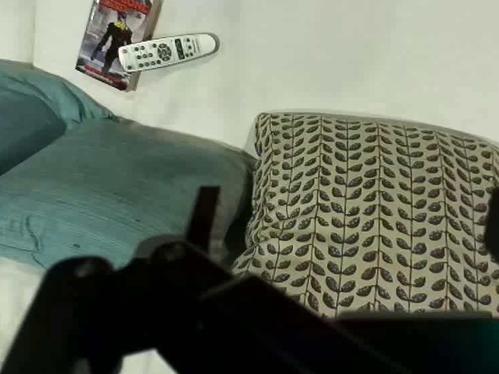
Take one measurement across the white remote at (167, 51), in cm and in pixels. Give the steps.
Real size ≈ 17.3 cm
Opposite edges: (119, 60), (218, 43)
Apparent size = sqrt((218 - 119)^2 + (60 - 43)^2) = 100 px
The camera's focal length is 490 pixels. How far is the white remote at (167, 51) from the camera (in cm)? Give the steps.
Depth = focal length * real size / apparent size = 490 * 17.3 / 100 = 84.8 cm
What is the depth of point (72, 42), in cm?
91.0
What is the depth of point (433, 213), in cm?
65.2
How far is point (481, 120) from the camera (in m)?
0.767
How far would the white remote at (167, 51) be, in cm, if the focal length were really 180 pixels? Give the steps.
Depth = focal length * real size / apparent size = 180 * 17.3 / 100 = 31.1 cm
